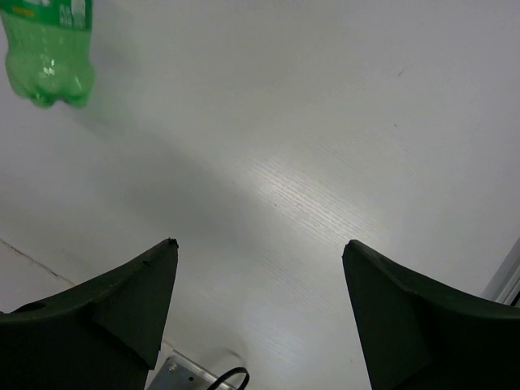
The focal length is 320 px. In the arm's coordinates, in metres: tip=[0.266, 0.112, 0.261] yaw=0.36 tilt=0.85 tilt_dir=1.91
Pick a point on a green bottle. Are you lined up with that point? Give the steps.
Green bottle: pixel (49, 68)
Where the gripper would land, going straight down: (255, 213)
Gap right in the picture ≈ -0.160 m
Gap up in the picture ≈ 0.122 m
Picture right, in the arm's axes = (cos(yaw), sin(yaw)) = (cos(0.36), sin(0.36)) = (0.936, 0.352)
Picture up, in the arm's axes = (-sin(yaw), cos(yaw)) = (-0.352, 0.936)
Move = gap right * picture right + gap up * picture up = -0.160 * (0.936, 0.352) + 0.122 * (-0.352, 0.936) = (-0.193, 0.058) m
Goal = tip + move = (0.266, 0.112) + (-0.193, 0.058) = (0.073, 0.170) m
Length of the move = sqrt((-0.193)^2 + 0.058^2) = 0.202 m
Lined up (within 0.02 m)? 0.202 >= 0.02, so no
